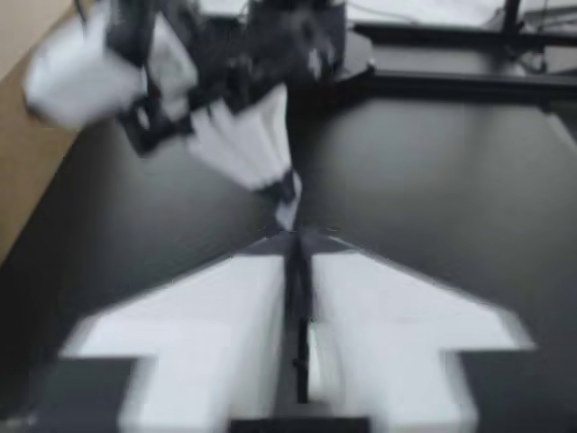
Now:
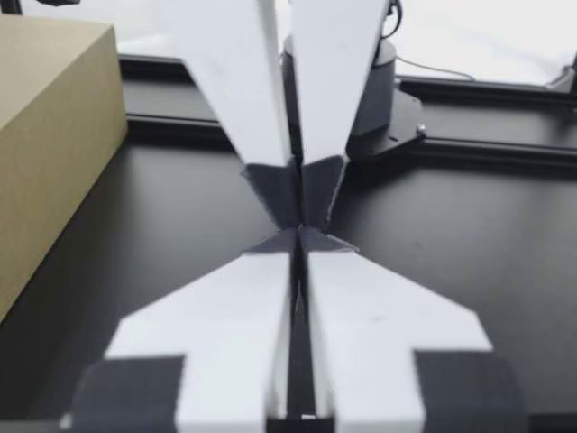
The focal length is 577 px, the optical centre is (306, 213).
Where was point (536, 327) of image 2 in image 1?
[464, 209]
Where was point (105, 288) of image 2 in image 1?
[111, 195]
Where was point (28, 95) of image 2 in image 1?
[36, 33]
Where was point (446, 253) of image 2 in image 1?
[393, 160]
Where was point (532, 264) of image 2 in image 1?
[463, 166]
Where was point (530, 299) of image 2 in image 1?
[460, 190]
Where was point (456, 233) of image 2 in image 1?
[401, 145]
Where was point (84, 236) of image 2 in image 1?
[86, 158]
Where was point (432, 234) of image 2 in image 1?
[381, 146]
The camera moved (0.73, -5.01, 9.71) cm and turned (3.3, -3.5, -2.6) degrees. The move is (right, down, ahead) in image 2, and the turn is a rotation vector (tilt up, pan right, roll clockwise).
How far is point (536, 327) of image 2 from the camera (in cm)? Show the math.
Same point in image 1: (464, 209)
Lens distortion: small
With the camera's turn undone = (464, 209) rotated by (-3.3, 3.5, 2.6) degrees = (502, 251)
Disparity in y = 251 - 327 = -76 px
Pixels from centre = 251 - 213 = 38 px
Depth = (focal length * move down - pixels from centre * move ahead) / disparity = (577 * (-5.01) - 38 * 9.71) / (-76) = (-2890.77 - 368.98) / (-76) = -3259.75 / (-76) = 42.9 cm
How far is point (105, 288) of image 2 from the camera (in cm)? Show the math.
Same point in image 1: (111, 195)
Lens distortion: small
With the camera's turn undone = (111, 195) rotated by (-3.3, 3.5, 2.6) degrees = (150, 220)
Disparity in y = 220 - 288 = -68 px
Pixels from centre = 220 - 213 = 7 px
Depth = (focal length * move down - pixels from centre * move ahead) / disparity = (577 * (-5.01) - 7 * 9.71) / (-68) = (-2890.77 - 67.97) / (-68) = -2958.74 / (-68) = 43.5 cm
